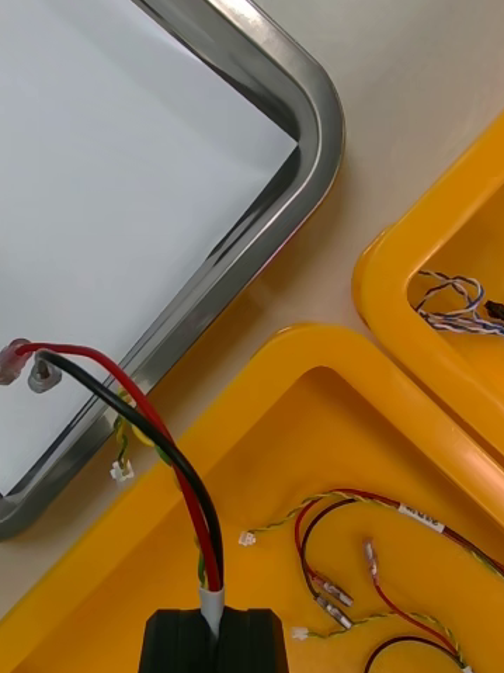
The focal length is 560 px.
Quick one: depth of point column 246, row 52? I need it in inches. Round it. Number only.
8

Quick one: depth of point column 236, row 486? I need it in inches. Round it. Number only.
10

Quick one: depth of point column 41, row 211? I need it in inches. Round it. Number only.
10

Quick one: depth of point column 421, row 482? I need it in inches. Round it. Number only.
10

